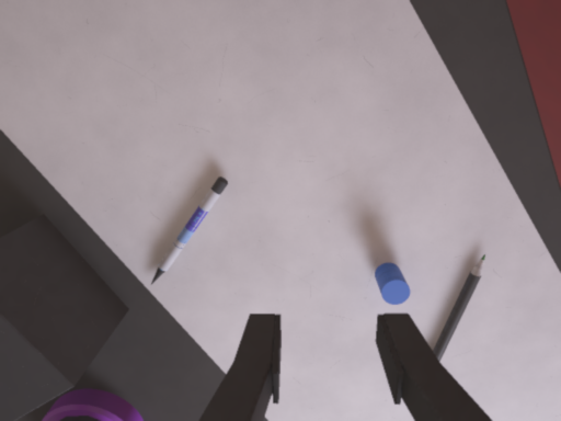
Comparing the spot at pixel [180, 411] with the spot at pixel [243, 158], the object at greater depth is the spot at pixel [180, 411].
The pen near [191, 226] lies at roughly 281 mm from the camera.
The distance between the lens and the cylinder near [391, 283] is 269 mm.
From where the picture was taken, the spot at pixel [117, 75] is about 256 mm away.
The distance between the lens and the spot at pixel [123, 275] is 307 mm.
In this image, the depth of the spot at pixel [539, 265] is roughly 288 mm.
